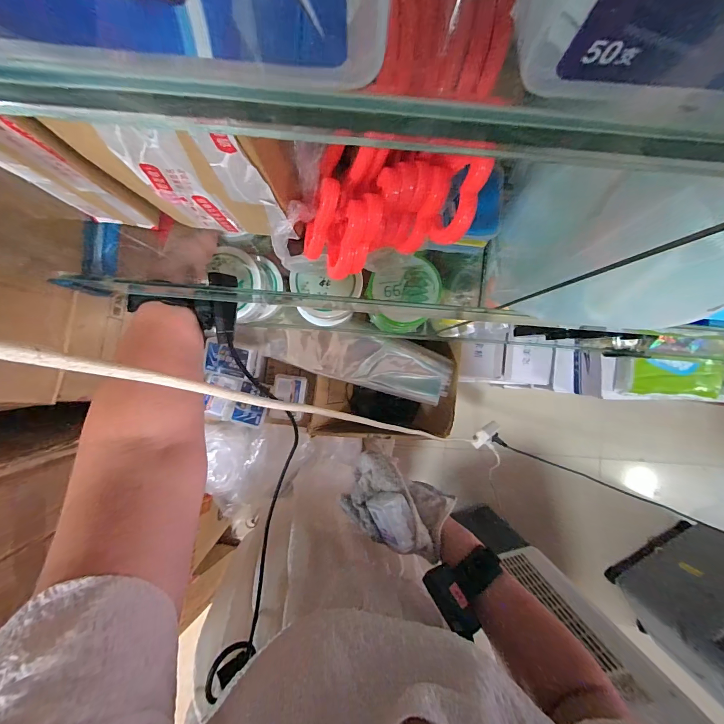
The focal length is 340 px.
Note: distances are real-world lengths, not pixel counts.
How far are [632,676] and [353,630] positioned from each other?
2.190ft

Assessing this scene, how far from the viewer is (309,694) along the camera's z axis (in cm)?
19.9

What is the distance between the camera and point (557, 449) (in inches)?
59.75

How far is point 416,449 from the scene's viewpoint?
126.8cm

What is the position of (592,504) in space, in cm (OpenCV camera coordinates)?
(86.3, 53.3, 127.7)

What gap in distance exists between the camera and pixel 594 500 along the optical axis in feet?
4.16

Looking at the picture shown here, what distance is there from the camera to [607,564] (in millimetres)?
1282

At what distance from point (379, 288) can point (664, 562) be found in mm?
1415

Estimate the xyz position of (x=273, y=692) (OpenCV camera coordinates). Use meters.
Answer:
(-0.050, 0.189, 0.195)

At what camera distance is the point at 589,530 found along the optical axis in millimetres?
1309

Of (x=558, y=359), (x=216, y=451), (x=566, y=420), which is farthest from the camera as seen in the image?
(x=566, y=420)

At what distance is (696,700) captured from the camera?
3.501ft

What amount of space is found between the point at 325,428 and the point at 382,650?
47.0 centimetres

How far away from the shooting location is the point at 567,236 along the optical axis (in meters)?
0.23

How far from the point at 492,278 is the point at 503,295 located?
2.2 cm

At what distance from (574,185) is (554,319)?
0.296ft

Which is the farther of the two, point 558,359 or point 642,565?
point 642,565

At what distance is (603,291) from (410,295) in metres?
0.27

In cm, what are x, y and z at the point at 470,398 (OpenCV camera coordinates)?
(40.3, 13.5, 126.5)

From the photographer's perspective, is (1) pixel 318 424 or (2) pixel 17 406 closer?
(2) pixel 17 406

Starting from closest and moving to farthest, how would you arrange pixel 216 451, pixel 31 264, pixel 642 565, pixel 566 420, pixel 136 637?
pixel 136 637, pixel 31 264, pixel 216 451, pixel 642 565, pixel 566 420

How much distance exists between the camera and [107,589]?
175 mm

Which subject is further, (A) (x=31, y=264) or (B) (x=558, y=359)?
(B) (x=558, y=359)
